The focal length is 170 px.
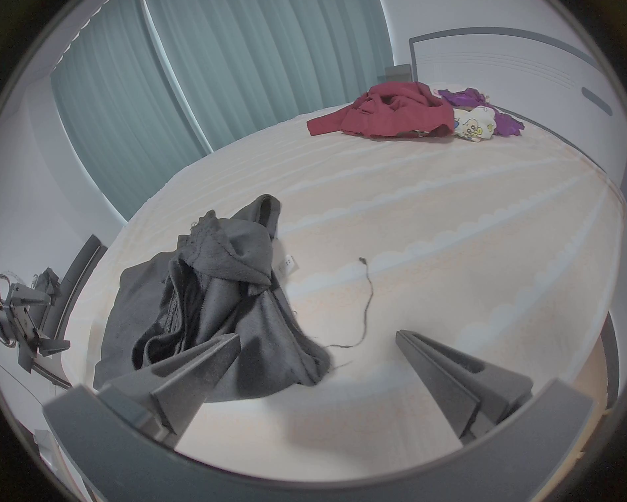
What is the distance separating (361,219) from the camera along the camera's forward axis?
164 millimetres

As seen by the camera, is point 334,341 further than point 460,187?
No

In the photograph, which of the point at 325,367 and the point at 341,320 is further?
the point at 341,320

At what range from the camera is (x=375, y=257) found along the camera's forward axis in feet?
0.430

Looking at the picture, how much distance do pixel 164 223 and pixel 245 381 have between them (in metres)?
0.442

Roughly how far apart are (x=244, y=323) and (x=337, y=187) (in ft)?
0.603

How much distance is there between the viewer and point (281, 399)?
0.079 m

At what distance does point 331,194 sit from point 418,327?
16.8 cm

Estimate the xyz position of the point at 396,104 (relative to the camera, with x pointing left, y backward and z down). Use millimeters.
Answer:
(-178, -276, -313)

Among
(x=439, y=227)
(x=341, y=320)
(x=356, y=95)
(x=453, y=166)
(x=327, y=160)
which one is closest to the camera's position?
(x=341, y=320)

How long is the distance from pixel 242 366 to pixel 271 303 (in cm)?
4.6

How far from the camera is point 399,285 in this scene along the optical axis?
4.31 inches

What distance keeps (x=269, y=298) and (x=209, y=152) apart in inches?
68.63

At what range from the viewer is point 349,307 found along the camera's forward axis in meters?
0.110

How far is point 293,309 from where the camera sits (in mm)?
120

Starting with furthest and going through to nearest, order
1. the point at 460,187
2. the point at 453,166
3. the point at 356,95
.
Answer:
the point at 356,95, the point at 453,166, the point at 460,187

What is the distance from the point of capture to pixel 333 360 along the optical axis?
90 millimetres

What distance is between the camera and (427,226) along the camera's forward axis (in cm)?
13.5

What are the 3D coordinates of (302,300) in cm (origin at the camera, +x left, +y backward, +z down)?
(0.8, -12.4, 3.7)

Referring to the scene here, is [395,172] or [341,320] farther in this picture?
[395,172]

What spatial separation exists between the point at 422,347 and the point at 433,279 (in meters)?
0.057

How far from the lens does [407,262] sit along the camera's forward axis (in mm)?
120

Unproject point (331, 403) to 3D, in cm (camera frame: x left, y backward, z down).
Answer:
(-1.0, -7.4, 8.3)
